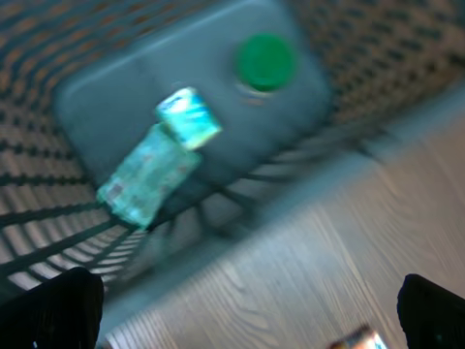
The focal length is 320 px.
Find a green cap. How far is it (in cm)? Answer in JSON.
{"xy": [263, 61], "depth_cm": 37.0}
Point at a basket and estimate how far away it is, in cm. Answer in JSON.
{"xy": [5, 209], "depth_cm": 23.5}
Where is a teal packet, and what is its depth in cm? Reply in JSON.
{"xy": [147, 174], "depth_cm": 40.3}
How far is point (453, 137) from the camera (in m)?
0.52
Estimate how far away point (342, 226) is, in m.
0.48
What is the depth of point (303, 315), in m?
0.47
